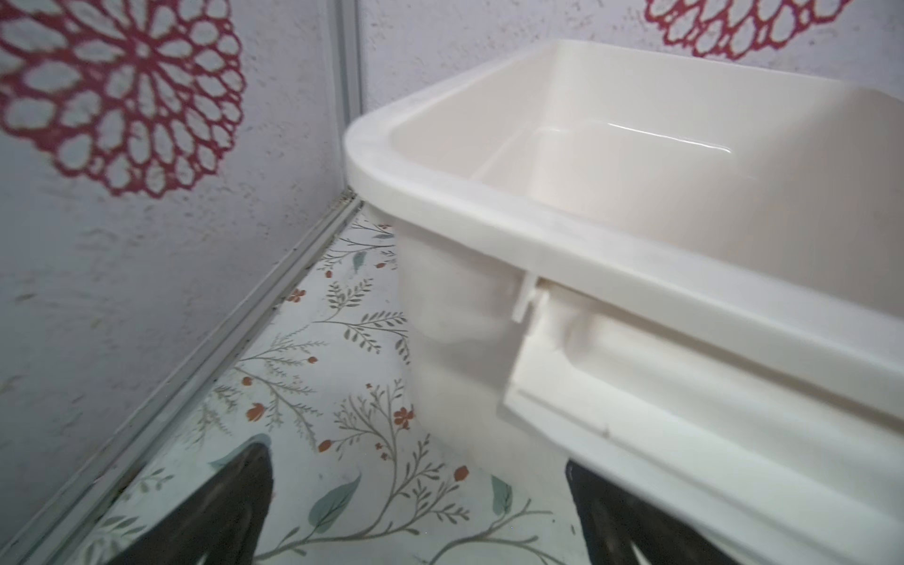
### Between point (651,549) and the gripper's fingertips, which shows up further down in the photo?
Point (651,549).

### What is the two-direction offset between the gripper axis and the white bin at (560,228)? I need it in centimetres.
Right: 3.1 centimetres and up: 6.6 centimetres.

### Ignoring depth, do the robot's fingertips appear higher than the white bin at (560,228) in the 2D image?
No.

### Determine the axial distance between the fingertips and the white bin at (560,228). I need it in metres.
0.006 metres.

